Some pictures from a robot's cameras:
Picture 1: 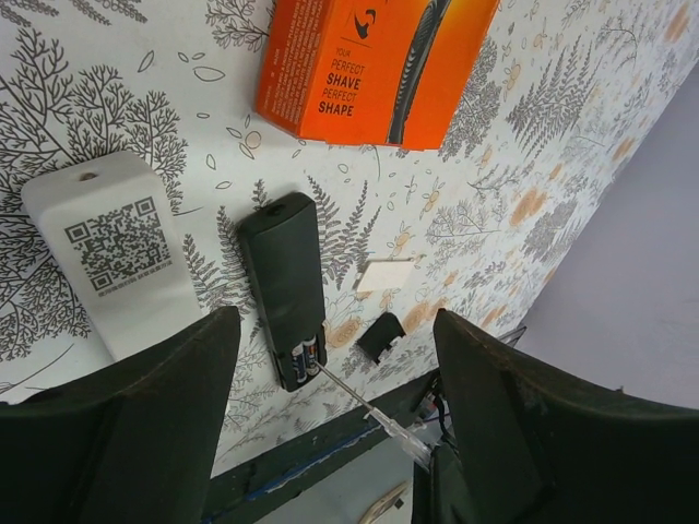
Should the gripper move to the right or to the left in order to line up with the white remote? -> Left
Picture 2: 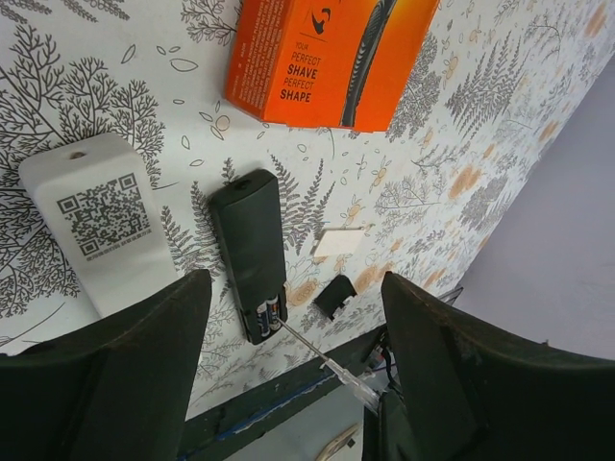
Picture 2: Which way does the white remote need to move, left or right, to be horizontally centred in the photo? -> Right
